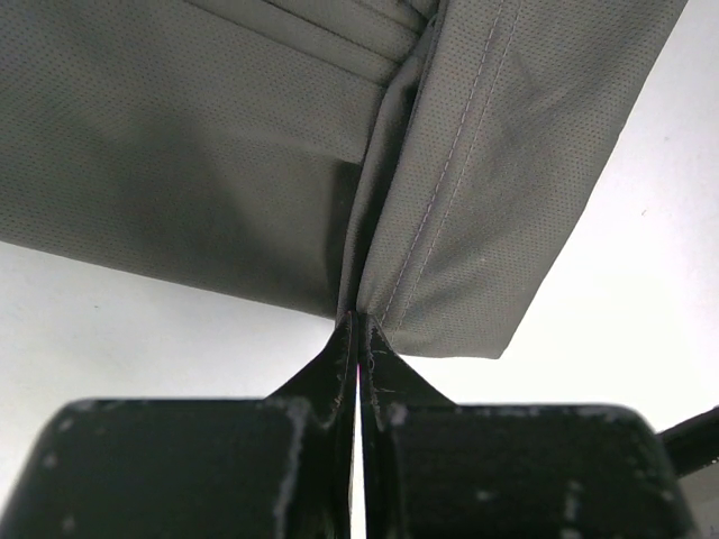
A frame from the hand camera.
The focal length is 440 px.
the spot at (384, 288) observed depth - 150 mm.
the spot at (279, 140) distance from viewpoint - 134 mm.
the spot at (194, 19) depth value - 120 mm.
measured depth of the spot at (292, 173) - 139 mm.
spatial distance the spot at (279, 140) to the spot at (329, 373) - 76 mm.
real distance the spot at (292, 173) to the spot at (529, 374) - 143 mm.
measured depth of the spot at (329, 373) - 95 mm.
